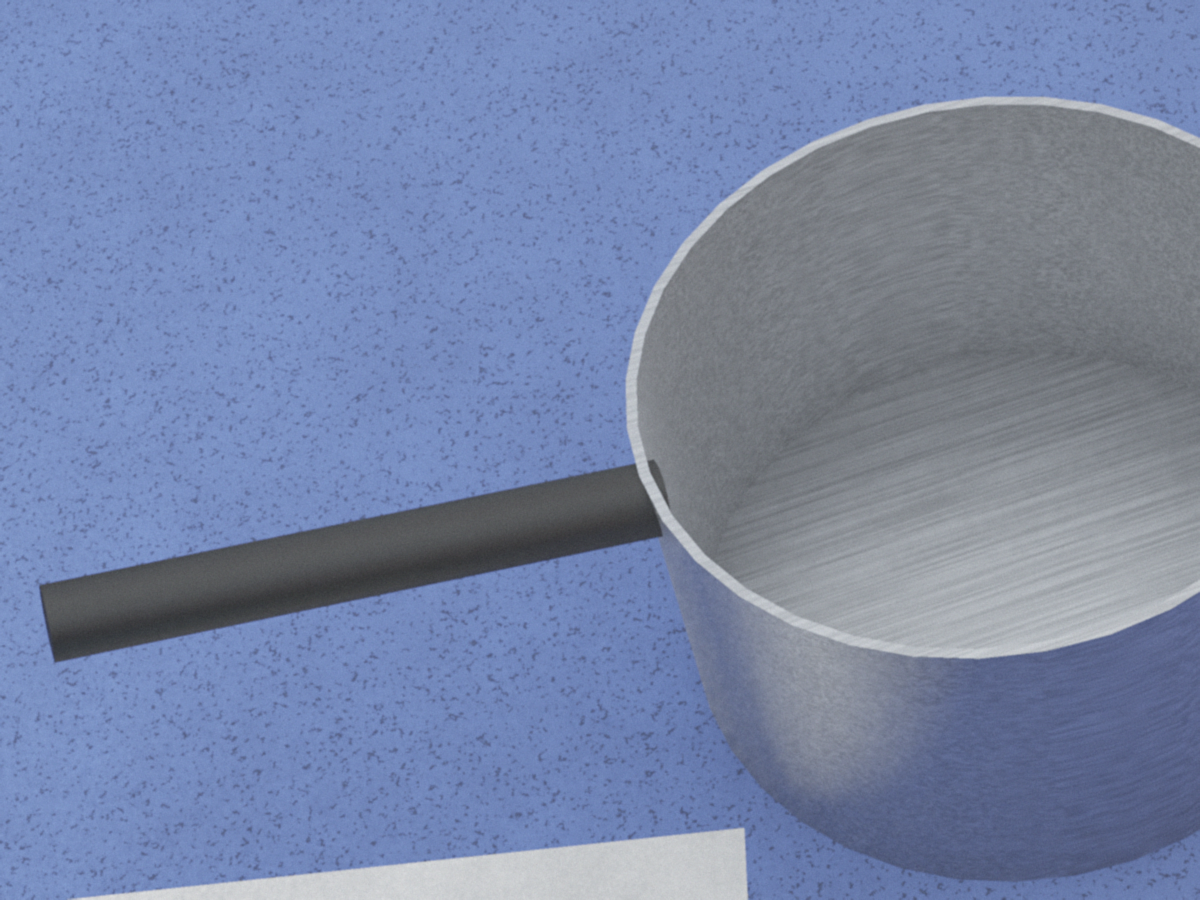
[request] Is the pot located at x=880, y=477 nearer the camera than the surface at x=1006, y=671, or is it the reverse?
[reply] The surface at x=1006, y=671
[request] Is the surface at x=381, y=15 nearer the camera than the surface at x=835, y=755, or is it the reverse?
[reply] The surface at x=835, y=755
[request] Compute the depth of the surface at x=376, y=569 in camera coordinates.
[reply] Approximately 105.6 centimetres
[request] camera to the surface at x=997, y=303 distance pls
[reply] Approximately 120.3 centimetres
